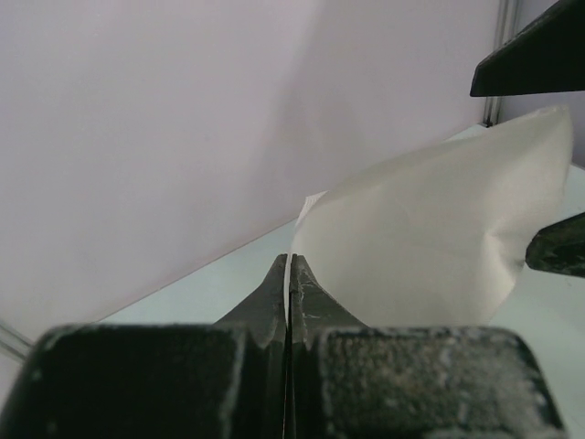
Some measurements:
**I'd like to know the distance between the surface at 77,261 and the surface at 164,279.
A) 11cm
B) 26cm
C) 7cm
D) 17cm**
D

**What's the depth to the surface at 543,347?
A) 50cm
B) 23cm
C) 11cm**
A

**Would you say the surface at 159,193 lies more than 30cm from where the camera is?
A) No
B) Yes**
B

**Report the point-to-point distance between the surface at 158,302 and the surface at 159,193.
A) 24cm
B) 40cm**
A

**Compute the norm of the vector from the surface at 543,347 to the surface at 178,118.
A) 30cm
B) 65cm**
B

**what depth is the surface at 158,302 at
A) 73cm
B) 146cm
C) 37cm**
A

